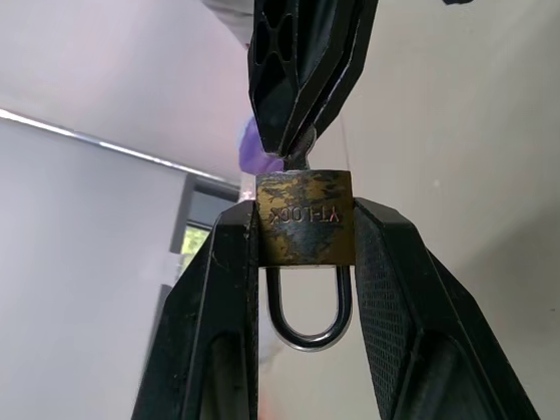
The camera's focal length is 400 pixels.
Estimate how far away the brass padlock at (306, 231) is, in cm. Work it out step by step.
Actual span ≈ 2.3 cm
Endpoints: (306, 170), (306, 265)
Apparent span = 265 - 170 = 95 px
Distance = focal length × actual span / apparent span = 400 × 2.3 / 95 = 9.7 cm
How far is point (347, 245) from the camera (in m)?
0.093
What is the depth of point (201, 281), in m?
0.068
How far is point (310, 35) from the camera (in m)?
0.098
